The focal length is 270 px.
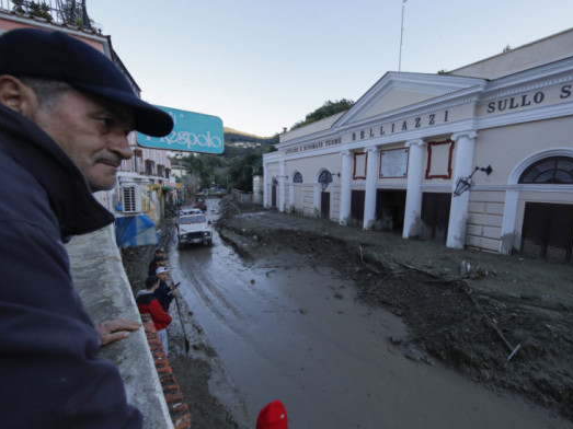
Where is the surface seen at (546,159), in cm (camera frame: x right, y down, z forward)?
(826, -175, 763)

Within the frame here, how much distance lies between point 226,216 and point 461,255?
18.0 meters

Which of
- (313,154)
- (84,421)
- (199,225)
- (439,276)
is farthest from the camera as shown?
(313,154)

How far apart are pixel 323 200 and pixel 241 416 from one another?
48.2 feet

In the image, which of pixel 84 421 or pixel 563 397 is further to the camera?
pixel 563 397

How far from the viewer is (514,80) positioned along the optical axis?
26.1 ft

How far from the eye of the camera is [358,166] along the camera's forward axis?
1482 cm

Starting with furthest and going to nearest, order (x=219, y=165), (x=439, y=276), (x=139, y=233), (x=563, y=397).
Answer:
(x=219, y=165) > (x=139, y=233) > (x=439, y=276) > (x=563, y=397)

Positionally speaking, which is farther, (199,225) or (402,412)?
(199,225)

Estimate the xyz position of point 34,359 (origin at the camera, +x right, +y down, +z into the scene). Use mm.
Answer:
(-529, 309, 623)

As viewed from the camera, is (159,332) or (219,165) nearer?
(159,332)

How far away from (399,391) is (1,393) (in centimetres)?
500

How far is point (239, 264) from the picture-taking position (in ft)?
36.0

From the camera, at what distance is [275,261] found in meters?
10.8

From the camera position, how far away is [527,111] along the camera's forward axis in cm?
779

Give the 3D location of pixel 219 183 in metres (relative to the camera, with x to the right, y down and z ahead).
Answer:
(-13.71, -6.66, 58.50)

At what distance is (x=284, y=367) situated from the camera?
4.94 metres

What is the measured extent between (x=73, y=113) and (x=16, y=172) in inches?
16.1

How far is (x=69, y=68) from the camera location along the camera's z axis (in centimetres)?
101

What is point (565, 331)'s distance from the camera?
426cm

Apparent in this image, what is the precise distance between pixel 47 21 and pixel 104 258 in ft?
23.5

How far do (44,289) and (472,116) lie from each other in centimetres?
1178

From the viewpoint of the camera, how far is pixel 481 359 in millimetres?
4330
